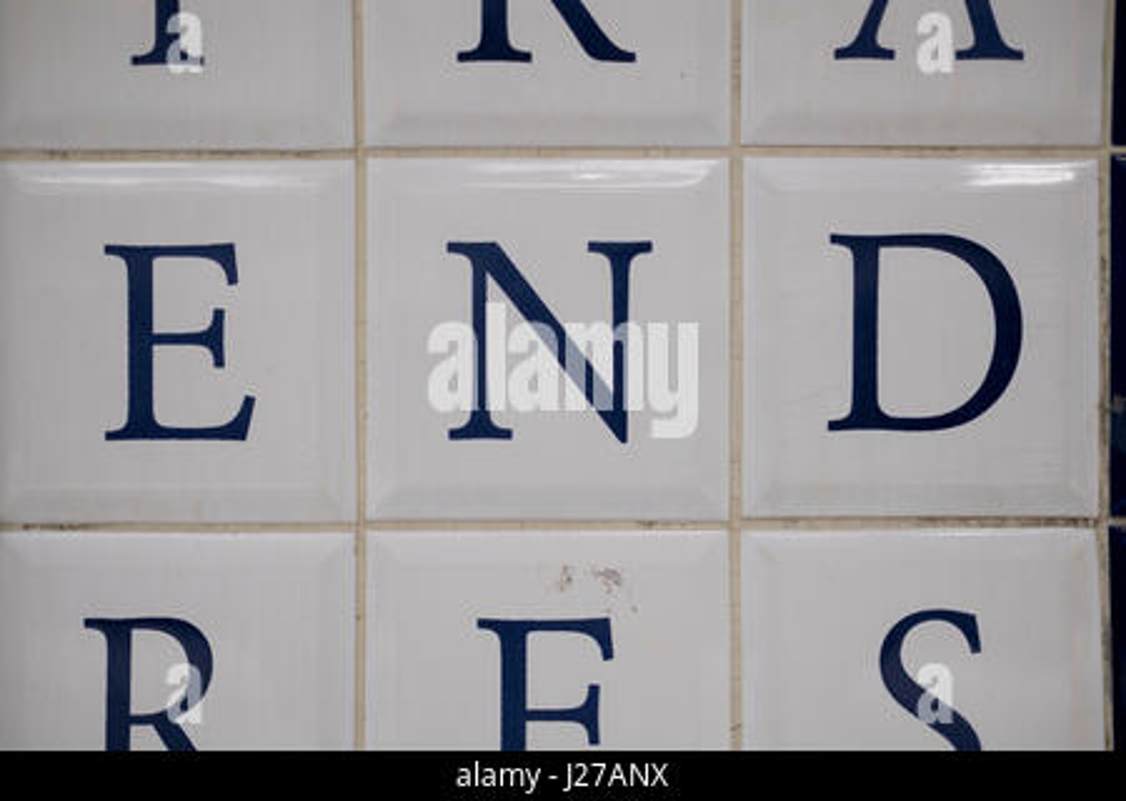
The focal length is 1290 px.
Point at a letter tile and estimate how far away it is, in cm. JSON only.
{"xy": [922, 339], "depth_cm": 53.5}
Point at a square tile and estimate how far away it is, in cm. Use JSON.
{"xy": [544, 324], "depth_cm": 53.3}
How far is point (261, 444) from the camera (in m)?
0.53
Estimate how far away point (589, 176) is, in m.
0.53
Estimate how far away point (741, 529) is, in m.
0.54
